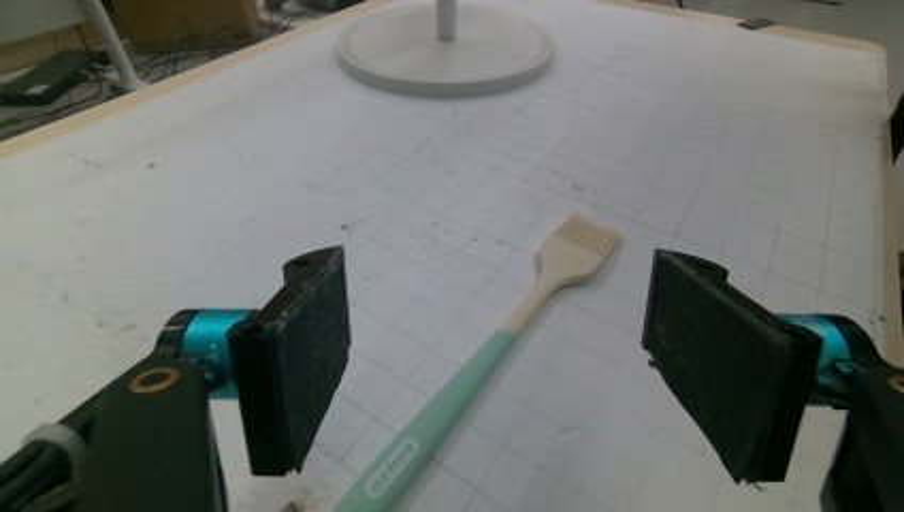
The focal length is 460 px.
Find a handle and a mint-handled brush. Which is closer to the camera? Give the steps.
Handle: at (378, 487), depth: about 16.4 cm
Mint-handled brush: at (576, 248), depth: about 24.3 cm
Compare the depths: 16.4 < 24.3
Closer to the camera: handle
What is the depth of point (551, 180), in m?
0.299
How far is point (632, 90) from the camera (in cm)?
39.2
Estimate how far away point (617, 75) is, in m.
0.415
